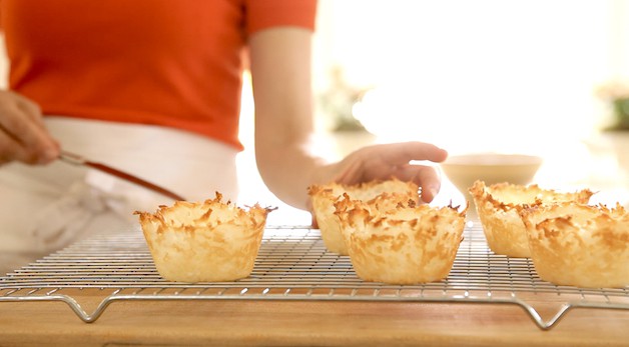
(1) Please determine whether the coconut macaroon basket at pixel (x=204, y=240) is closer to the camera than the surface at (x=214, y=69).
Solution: Yes.
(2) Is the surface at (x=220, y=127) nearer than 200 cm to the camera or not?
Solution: Yes.
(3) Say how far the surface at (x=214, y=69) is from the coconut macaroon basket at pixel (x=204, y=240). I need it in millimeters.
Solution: 287 mm.
